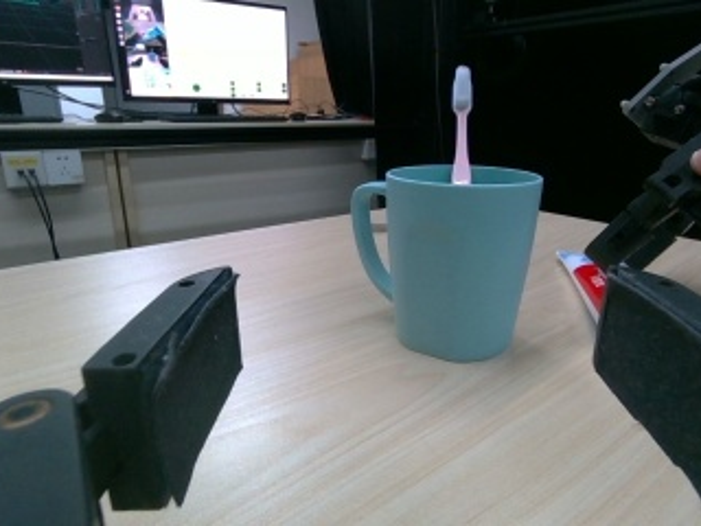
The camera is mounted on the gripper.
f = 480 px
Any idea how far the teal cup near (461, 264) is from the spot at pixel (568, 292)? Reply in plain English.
A string stretched from the teal cup near (461, 264) to the spot at pixel (568, 292) would measure 169 millimetres.
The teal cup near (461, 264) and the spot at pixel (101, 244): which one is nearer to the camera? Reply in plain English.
From the camera's viewpoint, the closer of the teal cup near (461, 264) and the spot at pixel (101, 244) is the teal cup near (461, 264).
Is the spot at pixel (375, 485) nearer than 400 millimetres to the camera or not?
Yes
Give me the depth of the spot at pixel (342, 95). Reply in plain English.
The camera is separated from the spot at pixel (342, 95) by 2073 millimetres.
